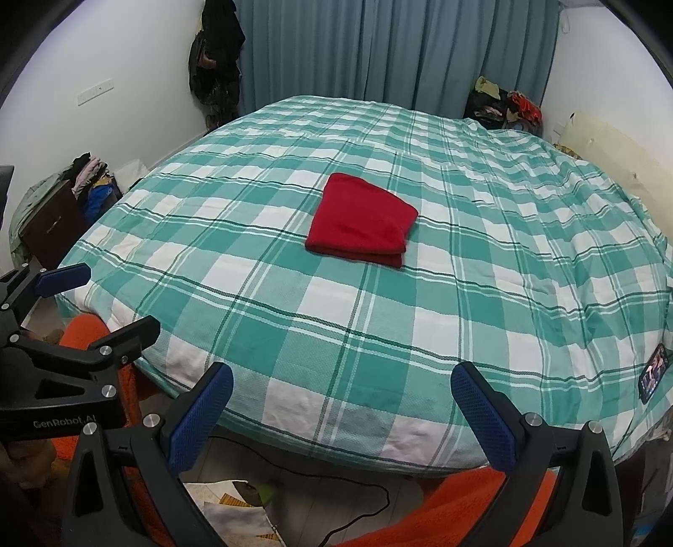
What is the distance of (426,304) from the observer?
40.4cm

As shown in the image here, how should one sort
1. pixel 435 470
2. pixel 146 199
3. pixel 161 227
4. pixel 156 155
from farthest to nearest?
1. pixel 156 155
2. pixel 146 199
3. pixel 161 227
4. pixel 435 470

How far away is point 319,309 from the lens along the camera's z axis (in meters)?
0.376

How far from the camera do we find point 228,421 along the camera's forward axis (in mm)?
330

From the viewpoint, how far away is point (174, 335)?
33.3 cm

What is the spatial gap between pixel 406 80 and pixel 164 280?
2.418 meters

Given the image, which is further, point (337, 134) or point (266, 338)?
point (337, 134)

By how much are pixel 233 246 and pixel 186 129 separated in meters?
2.441

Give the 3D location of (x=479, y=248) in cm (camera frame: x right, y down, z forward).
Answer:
(30.8, -9.0, 51.1)

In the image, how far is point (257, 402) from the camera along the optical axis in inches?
12.38

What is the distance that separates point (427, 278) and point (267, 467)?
676 millimetres

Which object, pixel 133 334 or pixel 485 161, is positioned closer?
pixel 133 334

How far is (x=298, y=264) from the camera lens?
433 mm

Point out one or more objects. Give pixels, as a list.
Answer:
- blue-grey curtain (378,50)
- phone (653,374)

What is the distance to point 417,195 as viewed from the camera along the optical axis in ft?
2.057

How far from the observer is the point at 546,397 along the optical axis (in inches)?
11.69

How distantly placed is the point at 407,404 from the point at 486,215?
550 millimetres

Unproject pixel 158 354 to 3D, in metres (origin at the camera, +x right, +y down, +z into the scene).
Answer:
(-0.290, 0.104, 0.330)
